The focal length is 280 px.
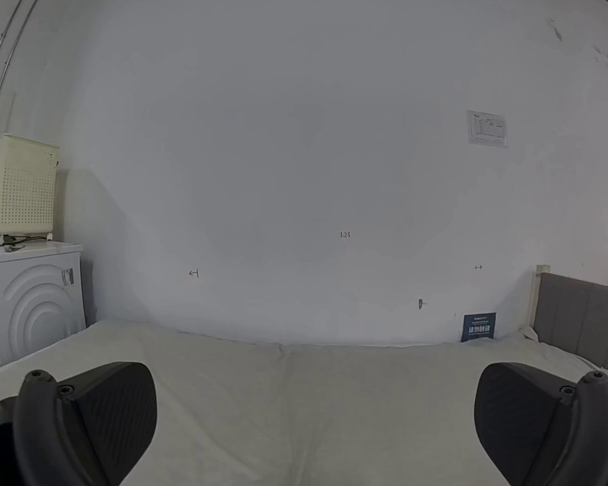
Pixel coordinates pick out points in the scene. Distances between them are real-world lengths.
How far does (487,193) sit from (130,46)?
6.613 feet

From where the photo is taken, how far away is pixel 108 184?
1.212 m

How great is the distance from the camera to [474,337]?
112.3cm

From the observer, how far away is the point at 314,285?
1.158 meters

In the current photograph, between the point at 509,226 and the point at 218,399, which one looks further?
the point at 509,226

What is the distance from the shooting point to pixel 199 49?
113.7cm

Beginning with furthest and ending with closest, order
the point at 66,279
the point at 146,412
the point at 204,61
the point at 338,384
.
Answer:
the point at 204,61 > the point at 66,279 > the point at 338,384 > the point at 146,412

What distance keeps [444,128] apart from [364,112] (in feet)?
1.205

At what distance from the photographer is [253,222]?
1.166 meters

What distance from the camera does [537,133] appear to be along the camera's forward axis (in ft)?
3.438

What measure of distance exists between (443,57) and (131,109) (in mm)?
1574

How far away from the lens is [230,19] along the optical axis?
3.656ft

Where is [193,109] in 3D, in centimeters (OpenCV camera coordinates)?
(-51.4, -60.7, 115.9)

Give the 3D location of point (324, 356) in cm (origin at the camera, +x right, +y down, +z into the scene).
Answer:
(7.5, 42.1, 100.3)

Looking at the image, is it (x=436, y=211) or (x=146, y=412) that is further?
(x=436, y=211)

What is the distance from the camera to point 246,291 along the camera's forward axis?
1.179 m

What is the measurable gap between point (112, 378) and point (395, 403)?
80.1 centimetres

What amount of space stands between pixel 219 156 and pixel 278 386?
928 mm

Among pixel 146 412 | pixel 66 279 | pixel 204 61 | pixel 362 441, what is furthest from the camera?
pixel 204 61

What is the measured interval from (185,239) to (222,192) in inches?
10.41

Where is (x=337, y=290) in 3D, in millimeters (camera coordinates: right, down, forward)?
(135, 193, 1153)

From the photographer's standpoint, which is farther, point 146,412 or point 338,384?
point 338,384

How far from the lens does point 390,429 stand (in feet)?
1.886
